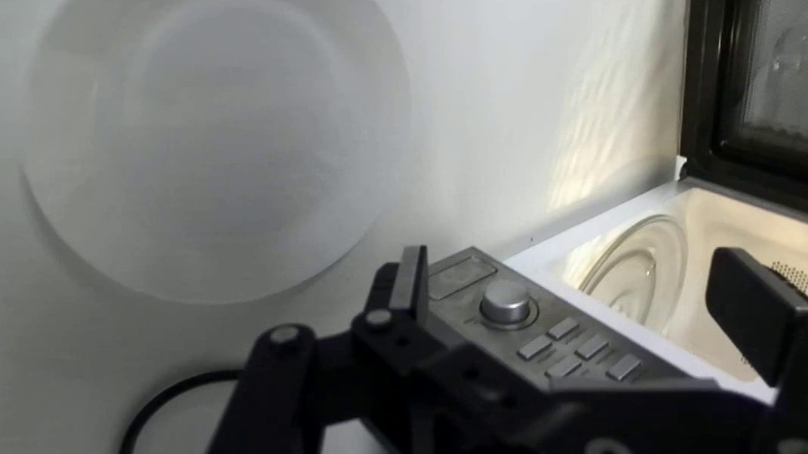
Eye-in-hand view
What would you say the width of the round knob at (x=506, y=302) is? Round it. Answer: around 3cm
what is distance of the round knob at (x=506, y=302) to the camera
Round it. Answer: around 33cm
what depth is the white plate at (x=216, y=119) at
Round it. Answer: around 26cm
